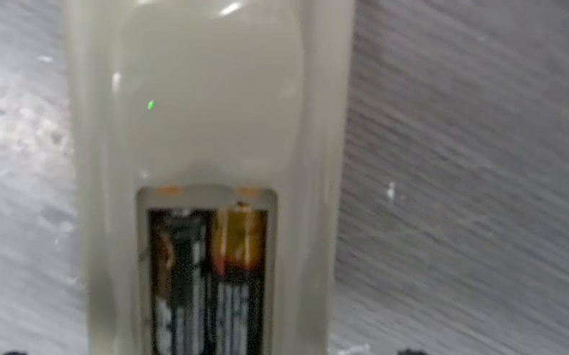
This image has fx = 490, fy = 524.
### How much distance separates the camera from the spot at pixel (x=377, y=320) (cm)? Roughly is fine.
12 cm

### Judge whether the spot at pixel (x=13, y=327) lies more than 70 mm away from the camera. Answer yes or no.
yes

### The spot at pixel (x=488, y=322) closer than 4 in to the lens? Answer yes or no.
no

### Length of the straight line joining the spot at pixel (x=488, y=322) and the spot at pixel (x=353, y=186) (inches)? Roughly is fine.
2 in

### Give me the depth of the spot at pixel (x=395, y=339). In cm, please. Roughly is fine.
13 cm

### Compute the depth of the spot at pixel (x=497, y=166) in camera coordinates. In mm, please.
112 mm

